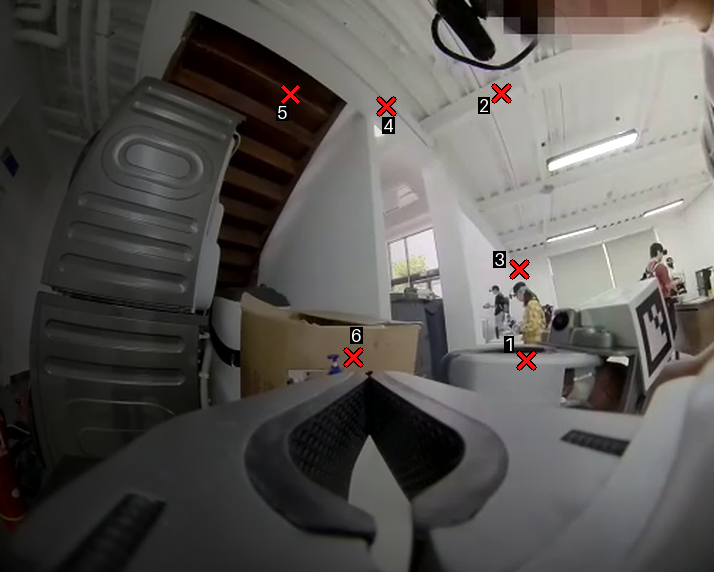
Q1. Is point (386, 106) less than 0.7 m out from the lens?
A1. No.

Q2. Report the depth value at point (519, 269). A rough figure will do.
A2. 4.63 m, roughly.

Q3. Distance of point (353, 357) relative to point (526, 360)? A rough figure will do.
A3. Just about 0.57 m.

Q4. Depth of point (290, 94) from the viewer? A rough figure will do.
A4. Somewhere near 1.17 m.

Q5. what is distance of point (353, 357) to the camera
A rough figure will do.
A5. Estimated at 0.64 m.

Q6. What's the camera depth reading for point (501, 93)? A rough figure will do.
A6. Looks like 1.13 m.

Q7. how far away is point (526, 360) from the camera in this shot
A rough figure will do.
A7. Approximately 0.11 m.

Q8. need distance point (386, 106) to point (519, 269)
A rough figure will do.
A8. ~5.25 m

